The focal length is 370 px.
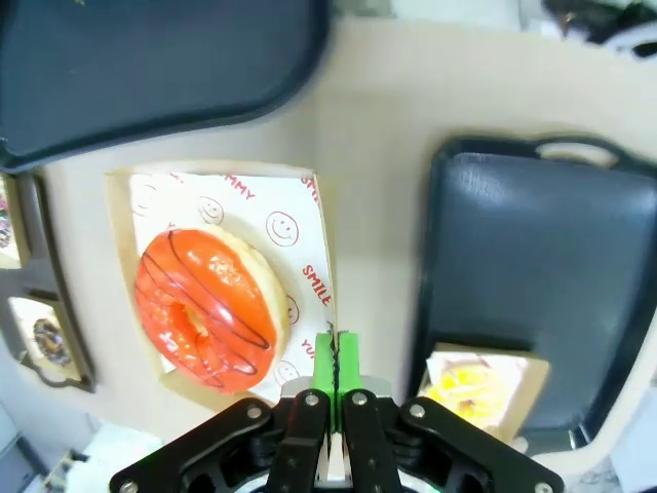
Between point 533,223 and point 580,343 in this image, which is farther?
point 580,343

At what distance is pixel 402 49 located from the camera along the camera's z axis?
11.03 inches

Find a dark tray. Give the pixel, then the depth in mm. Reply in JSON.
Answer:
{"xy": [155, 72], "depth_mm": 315}

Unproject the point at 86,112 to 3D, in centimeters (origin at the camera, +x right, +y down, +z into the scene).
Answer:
(-28.6, -16.5, 34.4)

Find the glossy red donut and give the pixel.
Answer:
(208, 309)

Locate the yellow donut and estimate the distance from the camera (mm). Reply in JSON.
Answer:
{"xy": [467, 387], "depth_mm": 353}

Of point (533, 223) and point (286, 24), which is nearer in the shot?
point (286, 24)

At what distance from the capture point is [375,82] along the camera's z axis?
296 millimetres

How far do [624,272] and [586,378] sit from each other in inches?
5.69

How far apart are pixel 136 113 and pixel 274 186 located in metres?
0.29

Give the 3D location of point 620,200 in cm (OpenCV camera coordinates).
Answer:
(28.4, -5.4, 29.0)

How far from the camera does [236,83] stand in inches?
12.15

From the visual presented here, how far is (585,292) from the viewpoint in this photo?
0.33 meters

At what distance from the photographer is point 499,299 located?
349mm

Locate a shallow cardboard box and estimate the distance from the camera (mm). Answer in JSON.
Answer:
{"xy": [298, 220], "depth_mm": 149}

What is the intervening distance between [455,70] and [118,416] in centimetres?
72.6

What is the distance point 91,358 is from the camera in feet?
1.66

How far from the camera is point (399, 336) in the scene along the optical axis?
382 mm

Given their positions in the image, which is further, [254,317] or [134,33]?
[134,33]

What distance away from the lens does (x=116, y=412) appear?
552 mm

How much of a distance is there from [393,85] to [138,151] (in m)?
0.27
